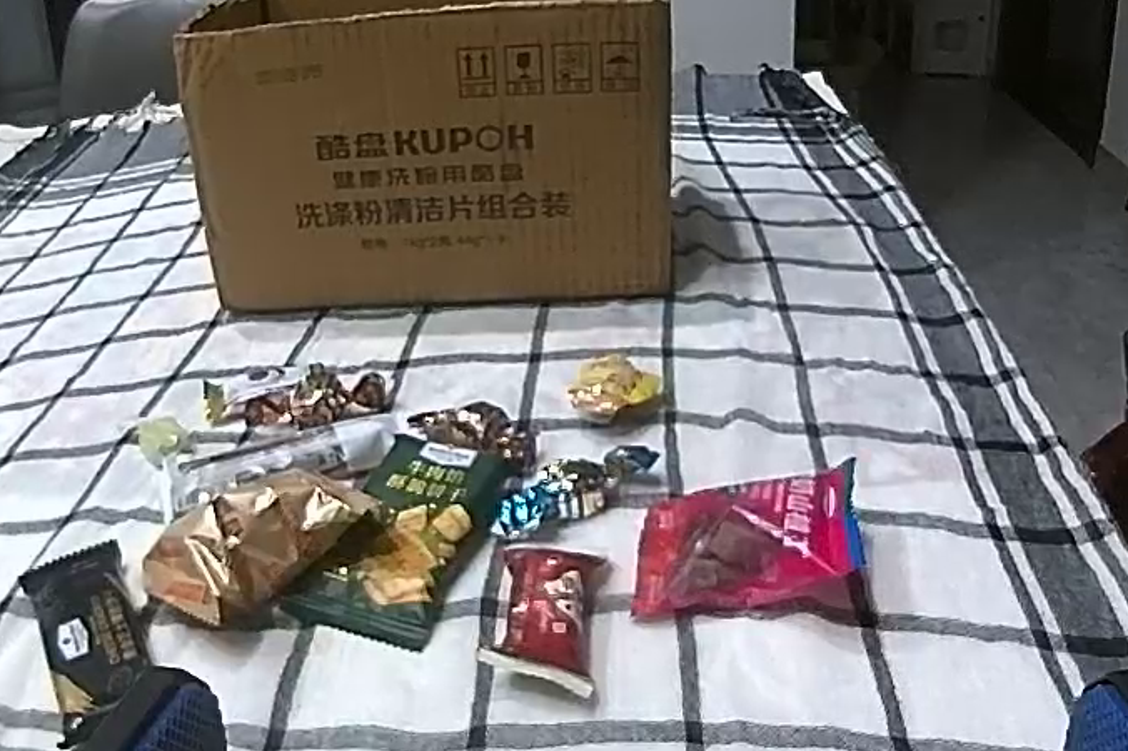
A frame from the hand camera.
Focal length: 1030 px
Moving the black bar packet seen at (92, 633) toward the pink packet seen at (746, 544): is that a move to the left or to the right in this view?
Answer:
right
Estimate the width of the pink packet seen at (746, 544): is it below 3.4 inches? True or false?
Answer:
true
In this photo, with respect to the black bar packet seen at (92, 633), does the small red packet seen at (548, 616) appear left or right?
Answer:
right
